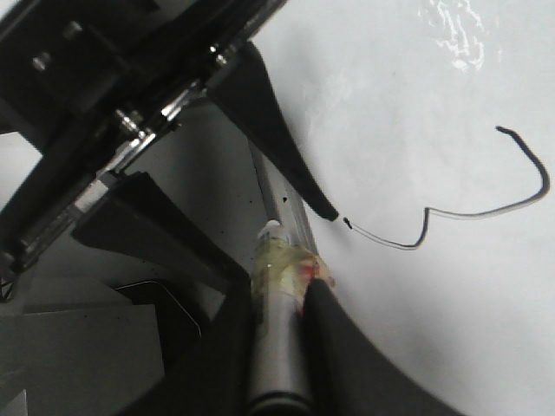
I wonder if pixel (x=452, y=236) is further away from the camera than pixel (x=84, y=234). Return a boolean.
True

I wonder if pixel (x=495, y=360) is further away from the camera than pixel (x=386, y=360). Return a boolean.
True

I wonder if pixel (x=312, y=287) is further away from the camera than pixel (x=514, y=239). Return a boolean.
False

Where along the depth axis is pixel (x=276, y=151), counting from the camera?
Approx. 17.1 cm.

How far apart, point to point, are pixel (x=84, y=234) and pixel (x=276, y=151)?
Approx. 7.6 cm.

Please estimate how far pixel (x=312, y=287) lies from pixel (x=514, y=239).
Approx. 12.2 cm.

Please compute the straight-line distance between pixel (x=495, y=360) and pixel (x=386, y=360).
Approx. 13.9 cm.

